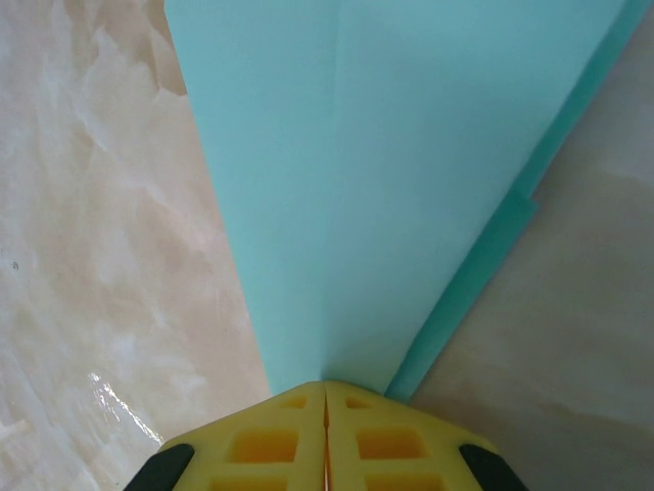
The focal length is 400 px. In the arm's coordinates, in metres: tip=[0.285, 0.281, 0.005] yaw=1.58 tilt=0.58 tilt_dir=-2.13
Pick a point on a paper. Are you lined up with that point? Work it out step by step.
Paper: pixel (368, 184)
Where the gripper would land: (330, 401)
Offset right in the image ~ 0.010 m
Offset up in the image ~ 0.049 m
Image right, in the arm's axes = (cos(yaw), sin(yaw)) = (cos(1.58), sin(1.58)) = (-0.009, 1.000)
Image up, in the arm's axes = (-sin(yaw), cos(yaw)) = (-1.000, -0.009)
Move = offset right * image right + offset up * image up = 0.010 * (-0.009, 1.000) + 0.049 * (-1.000, -0.009) = (-0.049, 0.010) m
New position = tip + move = (0.285, 0.281) + (-0.049, 0.010) = (0.236, 0.291) m
Length of the move = sqrt((-0.049)**2 + 0.010**2) = 0.050 m
Lined up (within 0.02 m)? 0.050 >= 0.02, so no
